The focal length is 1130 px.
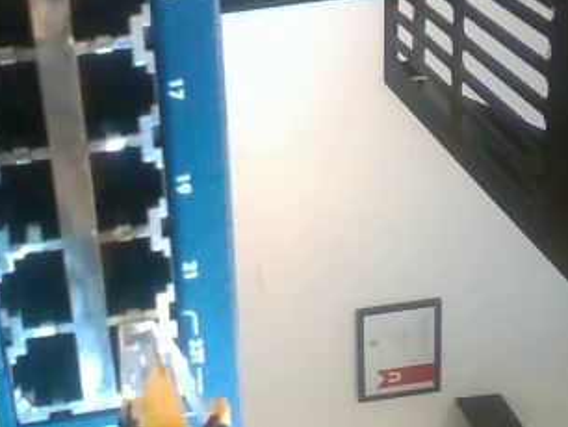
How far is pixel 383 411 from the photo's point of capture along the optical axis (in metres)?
4.02

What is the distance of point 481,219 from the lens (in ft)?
12.08

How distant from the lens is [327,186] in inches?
135.54

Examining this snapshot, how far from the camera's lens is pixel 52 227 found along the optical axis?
156mm

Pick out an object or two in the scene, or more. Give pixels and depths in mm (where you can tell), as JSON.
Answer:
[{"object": "port block", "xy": [45, 106], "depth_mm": 147}, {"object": "clear plug", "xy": [143, 357]}]

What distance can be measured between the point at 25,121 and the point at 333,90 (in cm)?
315.3

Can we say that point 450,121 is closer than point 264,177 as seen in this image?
Yes

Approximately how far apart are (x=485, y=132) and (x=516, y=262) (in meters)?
3.40

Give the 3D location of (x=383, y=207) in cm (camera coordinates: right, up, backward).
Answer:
(30.6, 2.0, -354.4)

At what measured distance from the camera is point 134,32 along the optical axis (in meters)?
0.15

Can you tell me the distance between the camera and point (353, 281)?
3.70 meters

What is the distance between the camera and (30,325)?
0.16 metres

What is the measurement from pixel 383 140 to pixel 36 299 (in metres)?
3.27

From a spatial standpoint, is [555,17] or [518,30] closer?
[555,17]

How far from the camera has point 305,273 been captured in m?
3.63

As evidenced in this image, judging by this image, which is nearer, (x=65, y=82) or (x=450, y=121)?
(x=65, y=82)

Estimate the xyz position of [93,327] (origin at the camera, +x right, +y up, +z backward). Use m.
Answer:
(-0.028, -0.017, -0.164)
